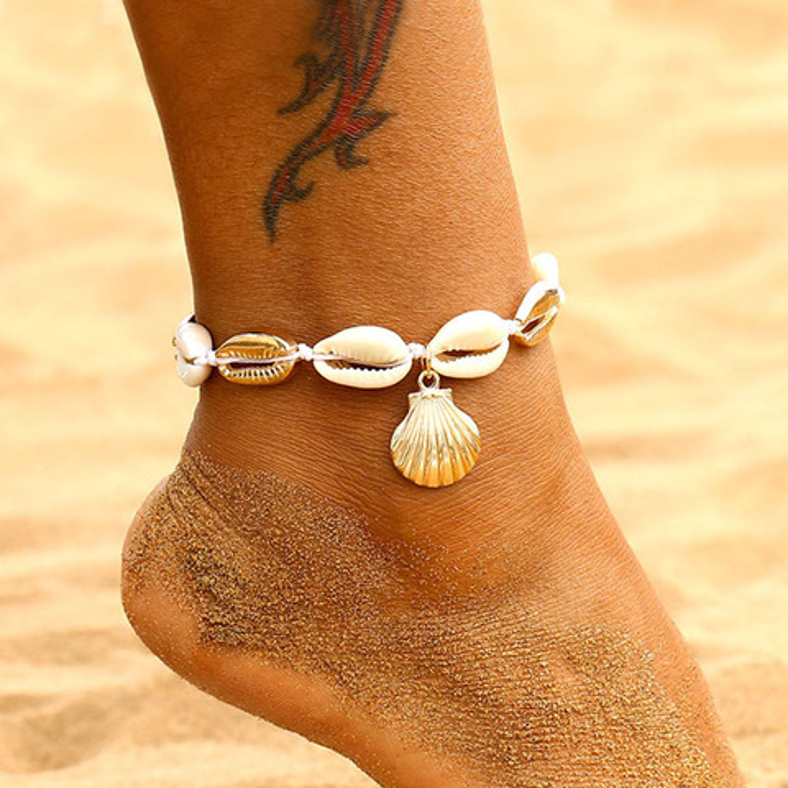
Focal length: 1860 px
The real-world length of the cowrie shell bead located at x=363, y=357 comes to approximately 0.02 m.
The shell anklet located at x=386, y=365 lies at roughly 0.35 m from the camera.
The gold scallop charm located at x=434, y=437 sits 0.35 m from the camera.
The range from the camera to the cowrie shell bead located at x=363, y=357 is 0.35 m.
